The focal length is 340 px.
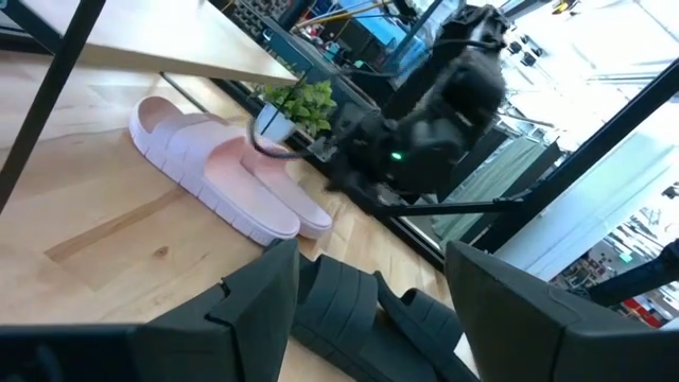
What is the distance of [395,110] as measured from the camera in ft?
2.21

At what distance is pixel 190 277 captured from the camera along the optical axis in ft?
1.01

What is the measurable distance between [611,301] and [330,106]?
0.69m

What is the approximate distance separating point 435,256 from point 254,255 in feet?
1.64

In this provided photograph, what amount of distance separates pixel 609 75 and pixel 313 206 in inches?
169.17

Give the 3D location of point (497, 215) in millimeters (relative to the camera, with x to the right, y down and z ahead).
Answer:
(331, 47, 734)

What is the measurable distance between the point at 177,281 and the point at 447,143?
0.974ft

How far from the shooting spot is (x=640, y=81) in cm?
332.3

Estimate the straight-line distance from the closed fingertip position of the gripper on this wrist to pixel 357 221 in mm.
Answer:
561

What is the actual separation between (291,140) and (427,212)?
0.34 meters

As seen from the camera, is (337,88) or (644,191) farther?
(644,191)

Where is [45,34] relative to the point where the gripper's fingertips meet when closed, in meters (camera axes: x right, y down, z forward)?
(-0.157, -0.098, 0.059)

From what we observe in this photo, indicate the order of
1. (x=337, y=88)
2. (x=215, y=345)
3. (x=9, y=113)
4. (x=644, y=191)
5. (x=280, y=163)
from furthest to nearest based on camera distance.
(x=644, y=191)
(x=337, y=88)
(x=280, y=163)
(x=9, y=113)
(x=215, y=345)

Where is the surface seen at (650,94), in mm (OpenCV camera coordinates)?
(500, -161, 552)

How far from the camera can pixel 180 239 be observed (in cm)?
33.6

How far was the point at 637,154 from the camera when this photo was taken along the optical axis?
10.084ft

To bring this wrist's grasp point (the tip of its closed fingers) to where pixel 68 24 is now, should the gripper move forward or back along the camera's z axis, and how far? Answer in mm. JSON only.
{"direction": "forward", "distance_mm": 66}

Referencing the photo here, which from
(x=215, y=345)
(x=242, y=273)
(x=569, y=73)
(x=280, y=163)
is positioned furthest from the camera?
(x=569, y=73)

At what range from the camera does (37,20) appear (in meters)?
0.17

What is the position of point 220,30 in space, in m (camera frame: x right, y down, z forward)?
(-0.152, -0.204, 0.424)

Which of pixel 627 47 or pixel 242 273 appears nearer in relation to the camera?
pixel 242 273

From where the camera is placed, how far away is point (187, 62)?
26.4 cm

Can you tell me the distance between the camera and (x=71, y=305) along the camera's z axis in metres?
0.23

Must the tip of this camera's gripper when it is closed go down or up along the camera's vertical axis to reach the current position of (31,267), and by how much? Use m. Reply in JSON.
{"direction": "down", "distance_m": 0.031}

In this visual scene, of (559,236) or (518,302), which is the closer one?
(518,302)

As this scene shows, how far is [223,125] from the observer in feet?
1.47

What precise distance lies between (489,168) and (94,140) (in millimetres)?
3782
